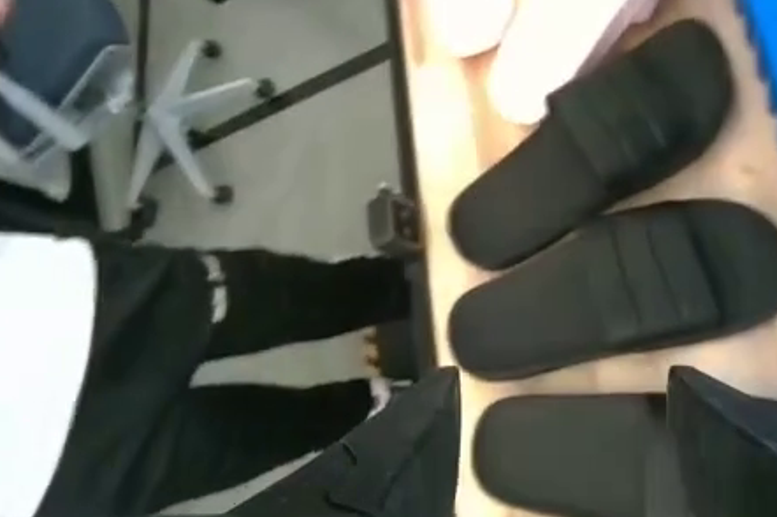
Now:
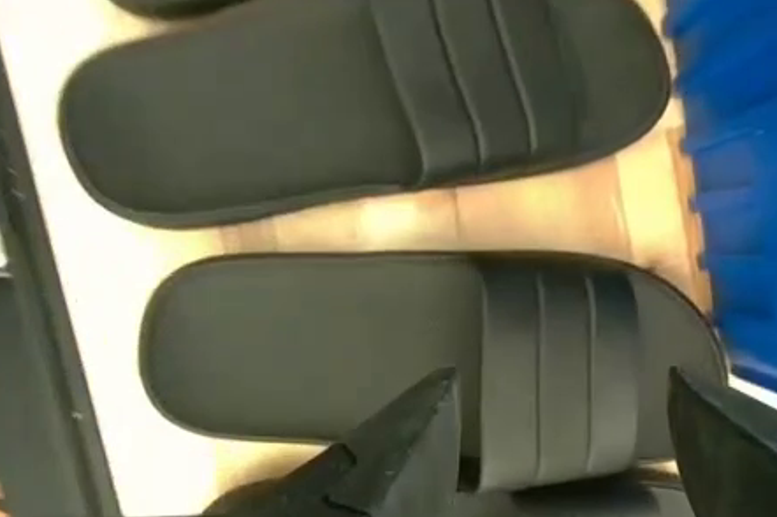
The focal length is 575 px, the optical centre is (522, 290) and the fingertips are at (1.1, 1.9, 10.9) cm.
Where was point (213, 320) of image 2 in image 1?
[507, 434]
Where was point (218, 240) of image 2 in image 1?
[514, 387]
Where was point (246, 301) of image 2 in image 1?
[524, 423]
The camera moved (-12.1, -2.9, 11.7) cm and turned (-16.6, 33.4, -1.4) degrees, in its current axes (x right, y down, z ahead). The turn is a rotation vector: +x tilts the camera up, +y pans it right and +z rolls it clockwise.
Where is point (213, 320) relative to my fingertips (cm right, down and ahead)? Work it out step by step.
In image 1: (507, 434)
Lens distortion: small
Without the rotation = (507, 434) rotated by (16.6, -33.4, 1.4) degrees = (123, 266)
Shift in x = 123 − 213 = -90 px
Pixels from centre = 123 − 522 = -399 px
Depth = (focal length × move right − pixels from centre × move ahead) / shift = (575 × (-12.1) − (-399) × 11.7) / (-90) = (-6957.5 − (-4668.3)) / (-90) = -2289.2 / (-90) = 25.4 cm
Right of the camera ≈ -13.8 cm
Down from the camera ≈ 1.4 cm
Offset = (right, down, depth) − fingertips = (-13.8, 1.4, 25.4) − (1.1, 1.9, 10.9) = (-14.9, -0.5, 14.5) cm
Would the fingertips close on that exact spot? no
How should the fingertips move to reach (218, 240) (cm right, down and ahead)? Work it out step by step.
In image 1: (514, 387)
Lens distortion: small
Without the rotation = (514, 387) rotated by (16.6, -33.4, 1.4) degrees = (129, 211)
Shift in x = 129 − 218 = -89 px
Pixels from centre = 129 − 522 = -393 px
Depth = (focal length × move right − pixels from centre × move ahead) / shift = (575 × (-12.1) − (-393) × 11.7) / (-89) = (-6957.5 − (-4598.1)) / (-89) = -2359.4 / (-89) = 26.5 cm
Right of the camera = (x − centre x) × depth / focal length = (218 − 522) × 26.5 / 575 = -14.0 cm
Down from the camera = (y − centre y) × depth / focal length = (240 − 290) × 26.5 / 575 = -2.3 cm
Offset = (right, down, depth) − fingertips = (-14.0, -2.3, 26.5) − (1.1, 1.9, 10.9) = (-15.1, -4.2, 15.6) cm
Would the fingertips close on that exact spot? no
